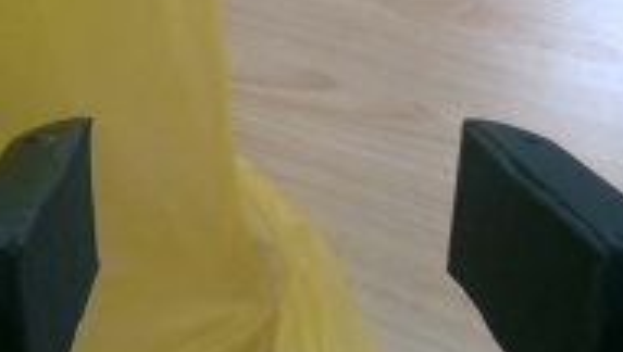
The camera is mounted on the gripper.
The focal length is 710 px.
measured depth of the spot at (461, 252) (metres)	0.106
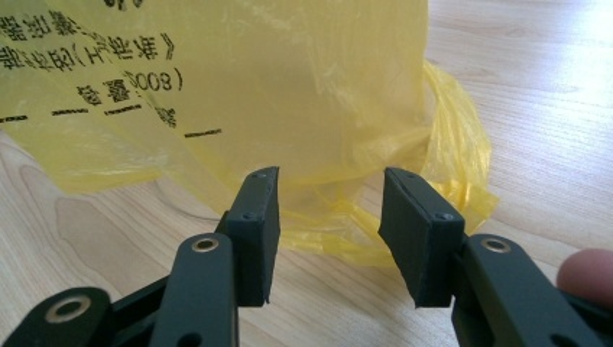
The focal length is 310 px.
measured depth of the spot at (592, 178) (metres)	0.146
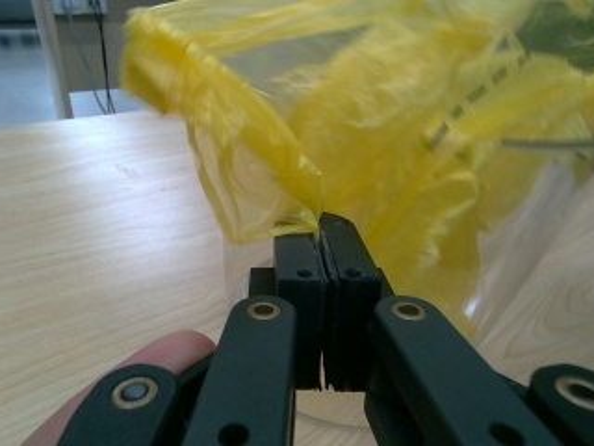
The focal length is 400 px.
measured depth of the spot at (8, 339) (metres)	0.214
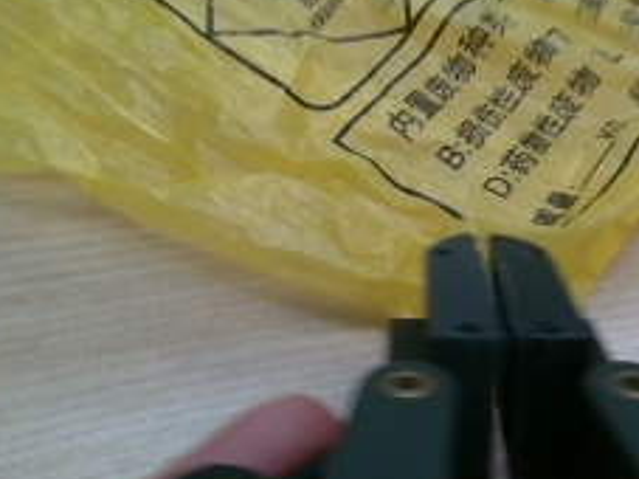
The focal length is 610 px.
measured depth of the spot at (541, 221) (metres)	0.122
